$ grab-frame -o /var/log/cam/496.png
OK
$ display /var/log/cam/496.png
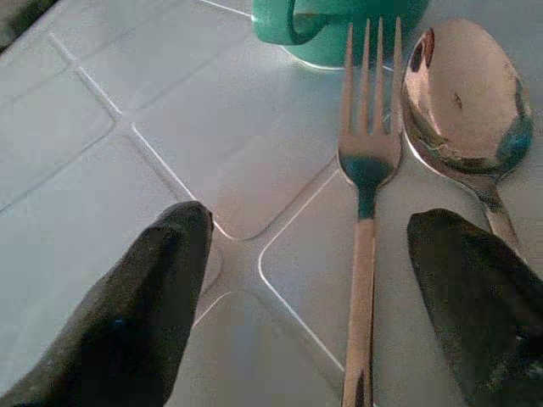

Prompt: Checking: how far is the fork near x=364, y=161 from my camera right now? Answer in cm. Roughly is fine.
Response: The depth is 12 centimetres.

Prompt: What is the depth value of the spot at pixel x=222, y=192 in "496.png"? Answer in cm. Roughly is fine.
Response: Maybe 13 centimetres.

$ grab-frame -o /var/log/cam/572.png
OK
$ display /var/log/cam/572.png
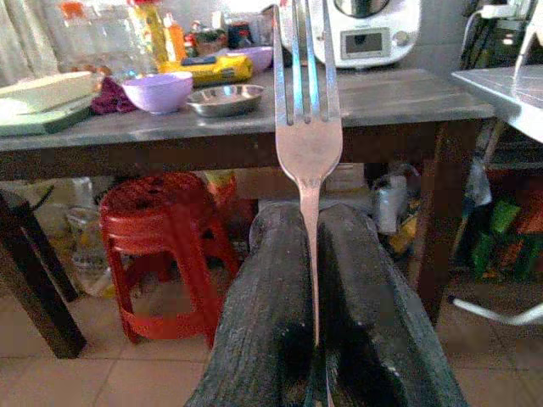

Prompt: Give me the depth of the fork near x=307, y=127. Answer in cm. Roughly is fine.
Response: Close to 12 centimetres.

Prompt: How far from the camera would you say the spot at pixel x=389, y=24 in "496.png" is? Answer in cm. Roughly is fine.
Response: The spot at pixel x=389, y=24 in "496.png" sits about 13 centimetres away.

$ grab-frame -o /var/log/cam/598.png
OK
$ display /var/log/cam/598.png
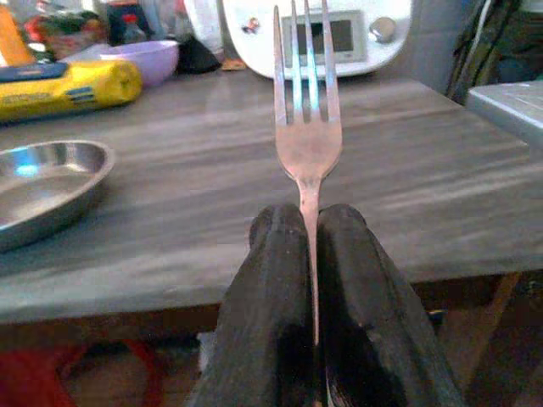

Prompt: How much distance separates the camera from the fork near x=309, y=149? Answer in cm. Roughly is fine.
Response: That's 12 centimetres.

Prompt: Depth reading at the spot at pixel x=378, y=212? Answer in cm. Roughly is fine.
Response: Depth: 24 centimetres.

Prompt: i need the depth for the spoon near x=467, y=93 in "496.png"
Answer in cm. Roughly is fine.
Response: Its depth is about 11 centimetres.

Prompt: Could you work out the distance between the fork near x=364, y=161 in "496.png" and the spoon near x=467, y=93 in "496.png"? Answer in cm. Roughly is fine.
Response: Best guess: 4 centimetres.

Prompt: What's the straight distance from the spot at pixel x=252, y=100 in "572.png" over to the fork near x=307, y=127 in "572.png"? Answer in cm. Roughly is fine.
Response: About 53 centimetres apart.

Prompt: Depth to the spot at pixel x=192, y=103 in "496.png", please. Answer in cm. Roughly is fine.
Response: The depth is 17 centimetres.

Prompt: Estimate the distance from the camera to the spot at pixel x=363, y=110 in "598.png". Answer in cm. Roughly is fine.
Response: Close to 42 centimetres.

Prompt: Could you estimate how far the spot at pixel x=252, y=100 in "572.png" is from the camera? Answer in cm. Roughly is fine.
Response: Maybe 62 centimetres.

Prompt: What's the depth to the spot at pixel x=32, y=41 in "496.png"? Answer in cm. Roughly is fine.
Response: About 29 centimetres from the camera.

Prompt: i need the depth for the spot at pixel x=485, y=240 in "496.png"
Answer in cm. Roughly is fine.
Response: Somewhere near 7 centimetres.

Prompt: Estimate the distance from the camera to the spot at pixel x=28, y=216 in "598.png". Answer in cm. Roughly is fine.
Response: Looks like 22 centimetres.

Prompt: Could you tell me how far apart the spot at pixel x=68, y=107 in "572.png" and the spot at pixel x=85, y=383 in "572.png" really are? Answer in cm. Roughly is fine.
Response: Somewhere around 77 centimetres.

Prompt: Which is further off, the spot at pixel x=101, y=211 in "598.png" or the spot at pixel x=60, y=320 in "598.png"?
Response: It would be the spot at pixel x=101, y=211 in "598.png".

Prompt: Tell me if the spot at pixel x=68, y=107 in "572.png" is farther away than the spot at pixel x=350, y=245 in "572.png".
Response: Yep

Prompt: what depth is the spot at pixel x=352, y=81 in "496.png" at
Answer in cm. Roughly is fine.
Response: That's 15 centimetres.

